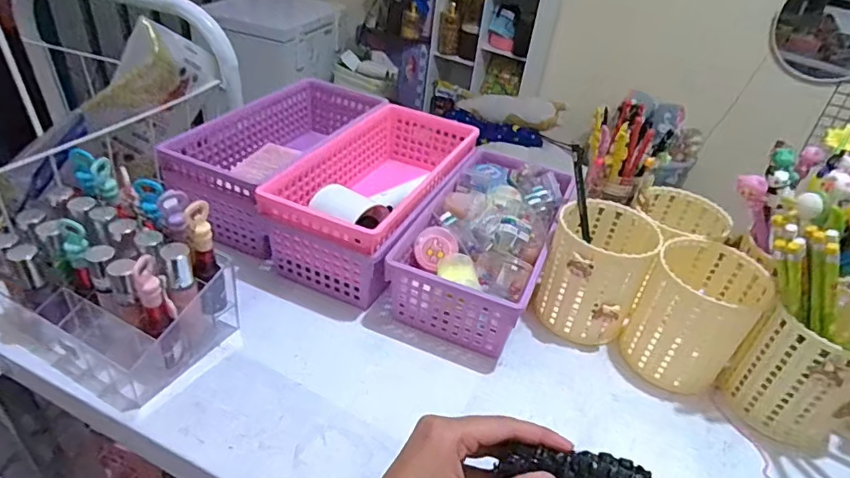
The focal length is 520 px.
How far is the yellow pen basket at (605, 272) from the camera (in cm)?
46.6
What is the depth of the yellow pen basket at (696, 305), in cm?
43.1
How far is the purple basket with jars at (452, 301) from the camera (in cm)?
51.1
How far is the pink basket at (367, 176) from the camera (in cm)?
53.1
